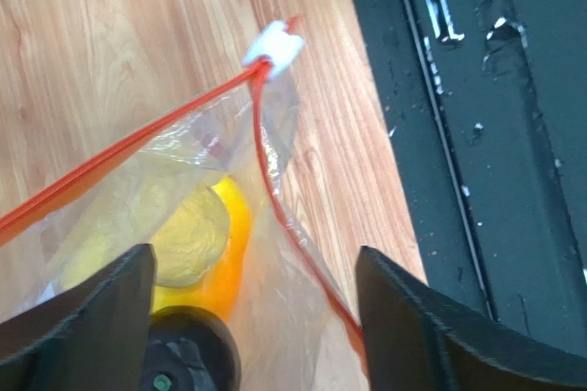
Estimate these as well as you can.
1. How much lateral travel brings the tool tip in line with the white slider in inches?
right by 0.4
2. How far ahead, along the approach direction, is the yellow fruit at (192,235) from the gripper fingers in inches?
5.2
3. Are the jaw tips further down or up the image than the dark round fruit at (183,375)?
up
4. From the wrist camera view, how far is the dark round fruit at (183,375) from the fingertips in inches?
3.8
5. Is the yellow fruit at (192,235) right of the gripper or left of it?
left
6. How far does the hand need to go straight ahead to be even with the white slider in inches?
9.3
